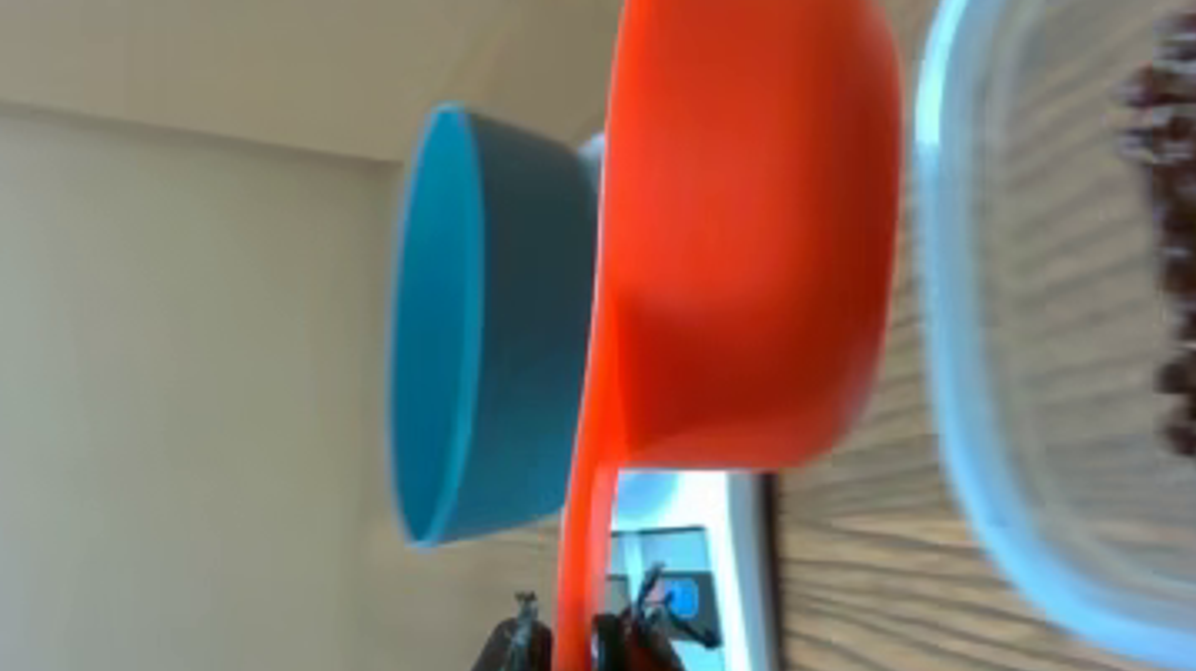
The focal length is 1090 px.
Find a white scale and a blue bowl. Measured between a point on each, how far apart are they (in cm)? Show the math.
White scale: pixel (689, 515), depth: about 37.1 cm
Blue bowl: pixel (496, 248), depth: about 34.1 cm
Gap in the image plane: about 11.0 cm
Depth gap = 37.1 - 34.1 = 3.0 cm
Straight-line distance = sqrt(gap in the image plane^2 + depth gap^2) = sqrt(11.0^2 + 3.0^2) = 11.4 cm
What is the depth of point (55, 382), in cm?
107.4
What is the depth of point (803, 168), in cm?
10.3
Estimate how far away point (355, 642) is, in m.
1.135
